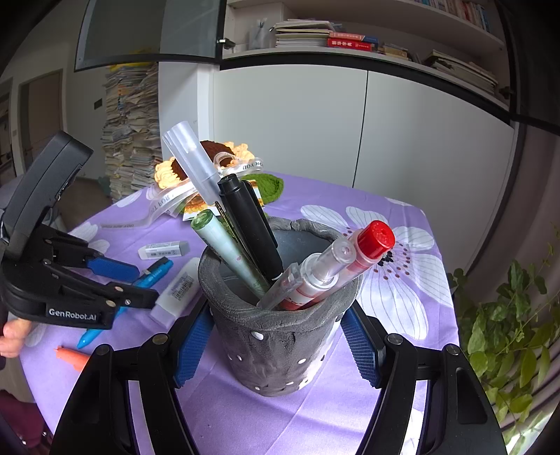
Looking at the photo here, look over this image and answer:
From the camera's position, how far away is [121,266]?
0.17 metres

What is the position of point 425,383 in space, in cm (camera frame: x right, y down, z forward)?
(11.9, 11.6, 11.4)

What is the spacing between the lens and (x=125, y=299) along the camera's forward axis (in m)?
0.13

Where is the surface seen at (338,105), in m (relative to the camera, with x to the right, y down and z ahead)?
(0.174, -0.382, 0.514)

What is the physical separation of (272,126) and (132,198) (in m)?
0.47

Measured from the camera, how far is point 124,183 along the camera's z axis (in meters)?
1.16

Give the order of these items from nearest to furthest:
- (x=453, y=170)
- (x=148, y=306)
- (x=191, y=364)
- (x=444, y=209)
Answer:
(x=191, y=364) < (x=148, y=306) < (x=453, y=170) < (x=444, y=209)

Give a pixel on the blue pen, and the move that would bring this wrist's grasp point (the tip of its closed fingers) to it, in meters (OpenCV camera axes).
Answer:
(156, 273), offset (-0.125, -0.002, 0.065)

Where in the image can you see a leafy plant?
(508, 333)

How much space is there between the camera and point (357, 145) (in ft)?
1.83

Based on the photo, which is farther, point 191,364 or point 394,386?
point 191,364

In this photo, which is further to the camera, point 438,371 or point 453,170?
point 453,170

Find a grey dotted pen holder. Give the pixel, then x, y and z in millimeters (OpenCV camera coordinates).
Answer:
[280,336], at (1, 34, 70)

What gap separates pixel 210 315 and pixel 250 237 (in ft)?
0.17

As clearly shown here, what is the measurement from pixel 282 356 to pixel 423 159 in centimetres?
65.2

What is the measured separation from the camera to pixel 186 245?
242 millimetres

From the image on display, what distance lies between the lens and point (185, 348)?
0.07 metres

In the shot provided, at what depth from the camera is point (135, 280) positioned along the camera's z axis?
179 millimetres

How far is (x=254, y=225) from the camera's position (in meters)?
0.08

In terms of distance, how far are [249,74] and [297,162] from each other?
0.35 metres
